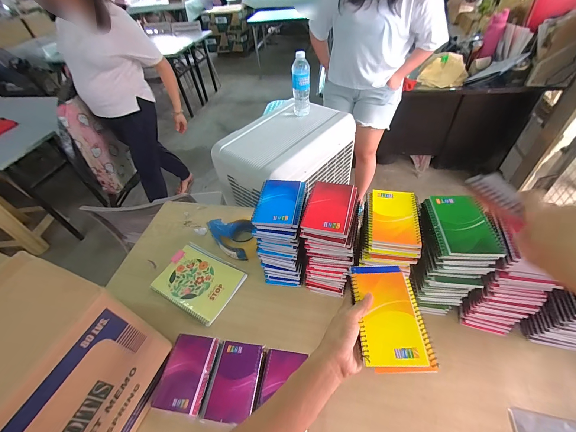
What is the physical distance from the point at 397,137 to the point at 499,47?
92.6 cm

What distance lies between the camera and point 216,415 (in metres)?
0.464

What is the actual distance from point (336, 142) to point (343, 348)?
0.825 m

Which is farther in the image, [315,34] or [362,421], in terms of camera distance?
[315,34]

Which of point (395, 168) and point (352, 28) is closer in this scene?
point (352, 28)

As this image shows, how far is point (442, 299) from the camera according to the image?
1.841ft

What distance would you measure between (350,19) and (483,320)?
1459mm

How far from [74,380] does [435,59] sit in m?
2.481

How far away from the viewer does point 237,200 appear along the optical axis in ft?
3.522

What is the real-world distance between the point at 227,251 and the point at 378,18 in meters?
1.375

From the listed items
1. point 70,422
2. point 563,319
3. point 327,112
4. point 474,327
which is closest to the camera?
point 70,422

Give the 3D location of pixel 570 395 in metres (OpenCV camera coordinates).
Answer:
(0.537, 0.341, 0.495)

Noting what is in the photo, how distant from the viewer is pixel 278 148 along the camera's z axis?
3.128 feet

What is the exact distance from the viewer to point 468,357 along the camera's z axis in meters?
0.547

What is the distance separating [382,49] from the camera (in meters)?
1.363

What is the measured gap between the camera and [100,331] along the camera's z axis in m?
0.381

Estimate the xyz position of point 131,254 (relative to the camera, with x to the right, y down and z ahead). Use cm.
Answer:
(-50.7, 12.3, 84.5)

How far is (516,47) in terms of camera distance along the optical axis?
177.1 centimetres

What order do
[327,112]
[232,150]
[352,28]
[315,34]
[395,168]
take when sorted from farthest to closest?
[395,168], [315,34], [352,28], [327,112], [232,150]

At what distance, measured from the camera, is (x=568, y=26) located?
4.910 feet

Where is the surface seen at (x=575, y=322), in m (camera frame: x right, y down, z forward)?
(0.504, 0.186, 0.458)

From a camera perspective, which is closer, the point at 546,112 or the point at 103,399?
the point at 103,399

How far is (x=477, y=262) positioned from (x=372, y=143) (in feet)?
4.922
